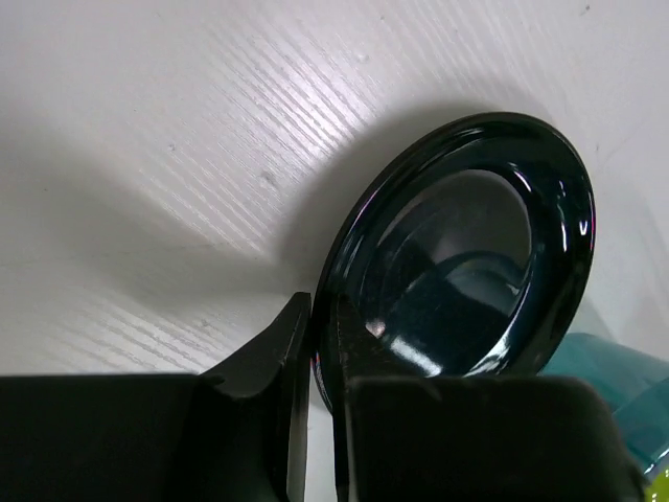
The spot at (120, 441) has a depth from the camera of thirty-one millimetres.
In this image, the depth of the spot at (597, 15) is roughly one hundred sixty-five millimetres.
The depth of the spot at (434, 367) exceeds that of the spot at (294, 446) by one hundred seven millimetres.
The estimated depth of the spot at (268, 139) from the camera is one hundred twenty-eight millimetres.
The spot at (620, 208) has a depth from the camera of two hundred twenty millimetres.
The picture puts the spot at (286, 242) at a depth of one hundred forty-four millimetres.
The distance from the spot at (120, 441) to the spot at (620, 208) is two hundred fifty-eight millimetres.
